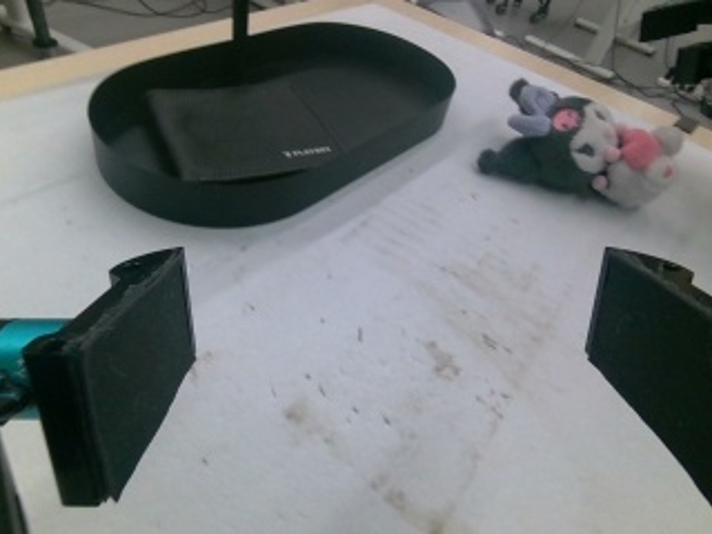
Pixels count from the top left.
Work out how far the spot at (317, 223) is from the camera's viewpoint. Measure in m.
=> around 0.286m
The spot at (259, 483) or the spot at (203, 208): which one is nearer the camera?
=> the spot at (259, 483)
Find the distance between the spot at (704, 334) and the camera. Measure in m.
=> around 0.074m
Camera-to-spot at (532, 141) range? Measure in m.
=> around 0.345m
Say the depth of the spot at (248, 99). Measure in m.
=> around 0.338m
